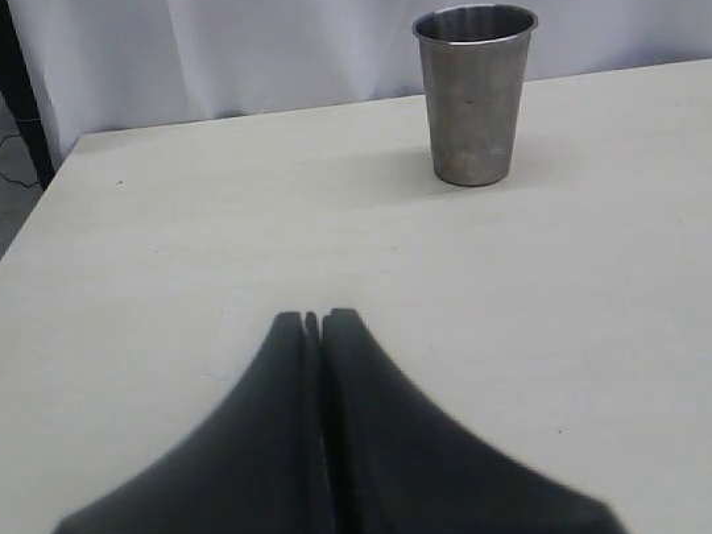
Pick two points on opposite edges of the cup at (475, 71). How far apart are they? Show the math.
Real size ≈ 14.5 cm
Edge pixels: (475, 5), (475, 185)
Size in the image = 185 - 5 = 180 px
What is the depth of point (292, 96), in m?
0.697
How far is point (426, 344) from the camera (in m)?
0.381
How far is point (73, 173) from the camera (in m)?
0.627
